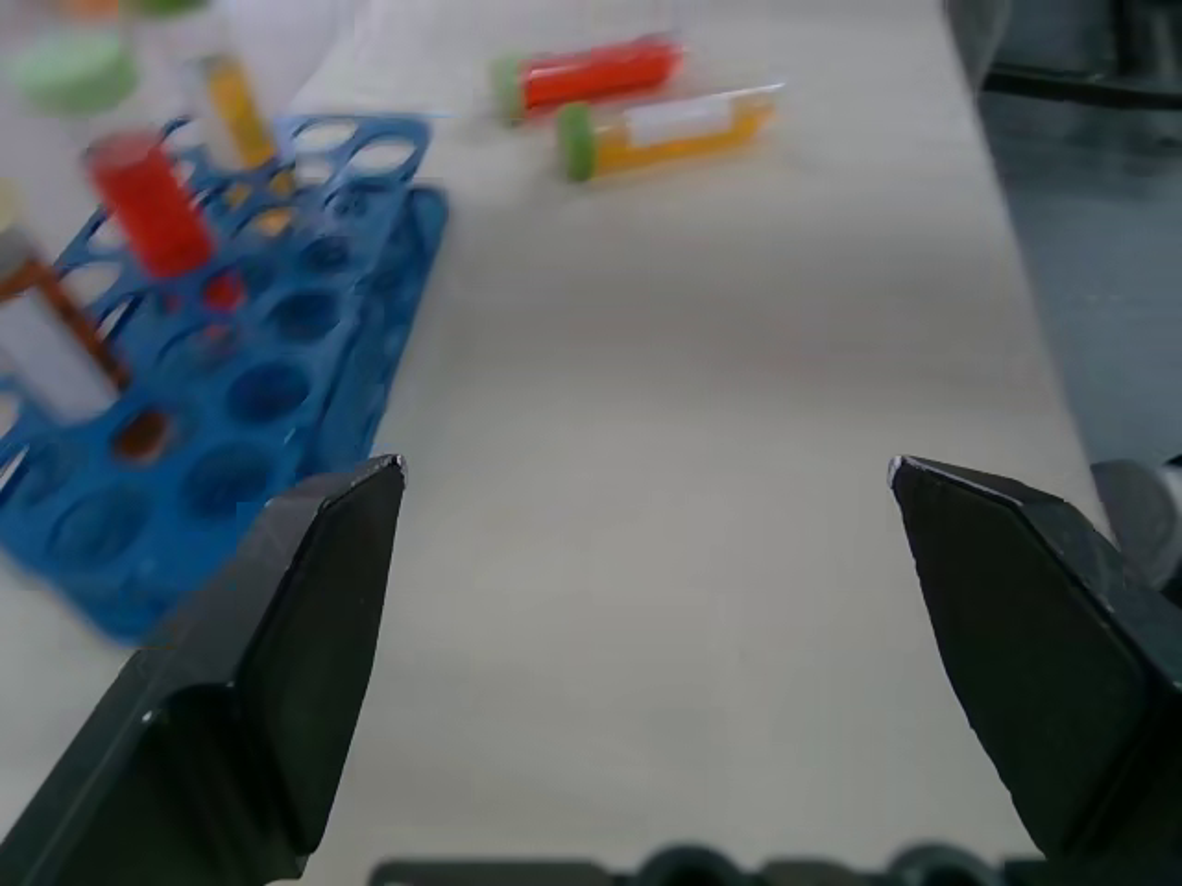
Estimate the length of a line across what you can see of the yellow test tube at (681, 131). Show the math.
Physical size ≈ 10.8 cm
Edge pixels: (561, 143), (763, 124)
Size in the image = sqrt((763 - 561)^2 + (143 - 124)^2) = 203 px
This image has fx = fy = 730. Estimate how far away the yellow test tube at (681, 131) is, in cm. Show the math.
Depth = focal length * physical size / size in the image = 730 * 10.8 / 203 = 38.8 cm
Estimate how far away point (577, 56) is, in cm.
40.2
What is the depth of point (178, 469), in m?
0.22
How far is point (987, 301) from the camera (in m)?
0.30
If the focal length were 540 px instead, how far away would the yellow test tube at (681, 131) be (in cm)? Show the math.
Depth = focal length * physical size / size in the image = 540 * 10.8 / 203 = 28.7 cm
